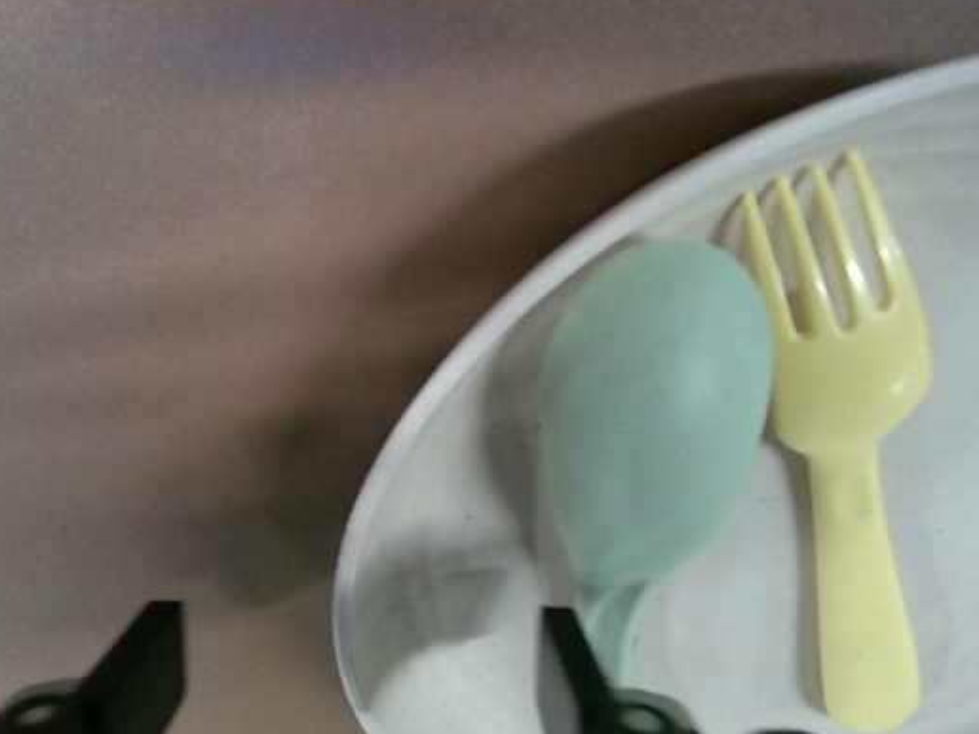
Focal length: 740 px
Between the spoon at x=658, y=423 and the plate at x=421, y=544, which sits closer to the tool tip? the plate
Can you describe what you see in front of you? A pale, round plate sits on a brownish surface, partly out of view on the right. A mint-green spoon lies face down on it beside a yellow fork. Dark gripper fingers show along the bottom edge.
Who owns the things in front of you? I can't tell from the photo.
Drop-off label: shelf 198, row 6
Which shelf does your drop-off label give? Shelf 198
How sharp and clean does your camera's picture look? It is a bit soft and grainy.
